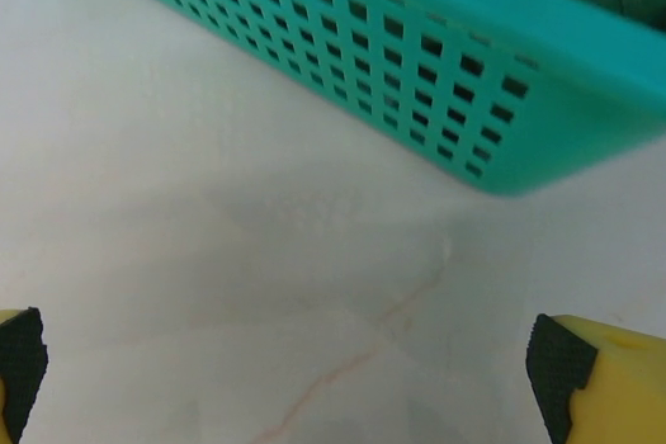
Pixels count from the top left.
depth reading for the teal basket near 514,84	4.4 in.
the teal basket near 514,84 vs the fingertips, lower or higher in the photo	Higher.
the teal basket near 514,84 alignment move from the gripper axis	2.0 in right, 1.5 in up.
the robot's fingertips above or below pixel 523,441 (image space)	Above.
